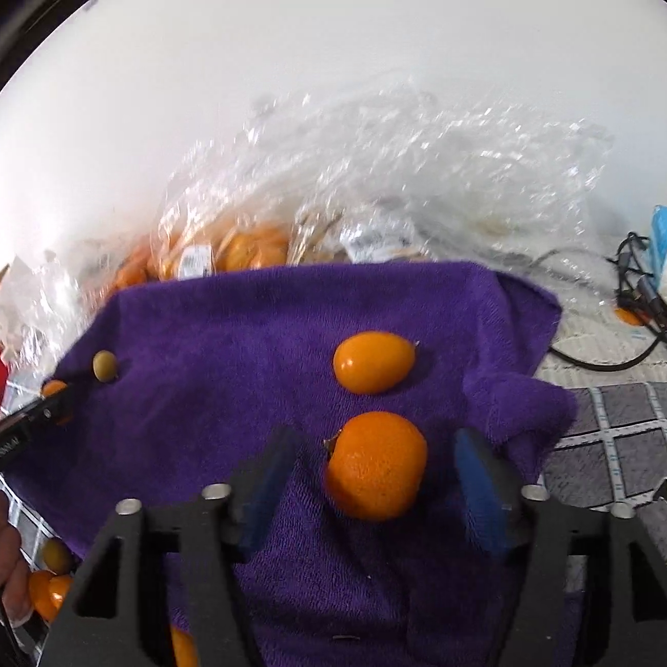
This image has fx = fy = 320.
Would the camera flash's light be stronger by the time it reached the oval kumquat than at the tangerine located at column 376, row 464?
no
If the gripper ignored the item closer to the image's bottom edge, which of the tangerine located at column 376, row 464 or the oval kumquat would it pick?
the oval kumquat
If pixel size alone were used to judge real size, would that method overestimate or underestimate the oval kumquat relative to the tangerine located at column 376, row 464?
underestimate
If paint floods the photo upward from the bottom, does the tangerine located at column 376, row 464 stay clear of it longer than the oval kumquat?
no
